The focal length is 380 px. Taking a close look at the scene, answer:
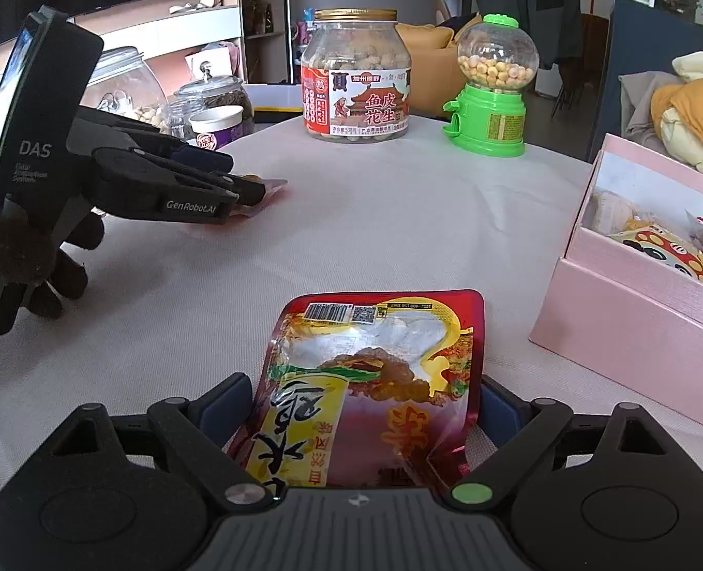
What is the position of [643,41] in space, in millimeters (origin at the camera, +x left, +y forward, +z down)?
(-1051, 878, -890)

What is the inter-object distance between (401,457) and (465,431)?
22 millimetres

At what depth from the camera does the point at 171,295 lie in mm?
205

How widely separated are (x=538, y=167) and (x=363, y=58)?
203 mm

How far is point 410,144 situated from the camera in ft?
1.233

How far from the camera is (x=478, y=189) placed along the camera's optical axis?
297 mm

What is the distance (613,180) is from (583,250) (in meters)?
0.185

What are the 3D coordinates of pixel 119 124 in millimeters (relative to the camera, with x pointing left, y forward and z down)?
(156, 208, -108)

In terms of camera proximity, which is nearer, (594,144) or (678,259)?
(678,259)

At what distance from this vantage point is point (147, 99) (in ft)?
1.800

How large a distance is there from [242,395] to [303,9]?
3.224m

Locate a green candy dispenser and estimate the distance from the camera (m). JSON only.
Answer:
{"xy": [496, 88], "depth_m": 0.333}

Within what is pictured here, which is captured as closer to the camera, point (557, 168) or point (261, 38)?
point (557, 168)

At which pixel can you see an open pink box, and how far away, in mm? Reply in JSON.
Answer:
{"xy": [654, 313], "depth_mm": 119}

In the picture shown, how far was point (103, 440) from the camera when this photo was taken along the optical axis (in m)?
0.064

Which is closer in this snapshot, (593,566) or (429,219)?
(593,566)

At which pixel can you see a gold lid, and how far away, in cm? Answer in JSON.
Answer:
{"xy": [356, 15], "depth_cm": 31.5}

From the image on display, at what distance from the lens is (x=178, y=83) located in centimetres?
178.7

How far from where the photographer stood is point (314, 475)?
105mm

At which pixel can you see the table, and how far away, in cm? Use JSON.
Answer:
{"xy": [354, 230], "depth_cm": 25.1}

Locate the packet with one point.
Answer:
(271, 189)

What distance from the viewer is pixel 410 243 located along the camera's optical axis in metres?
0.239
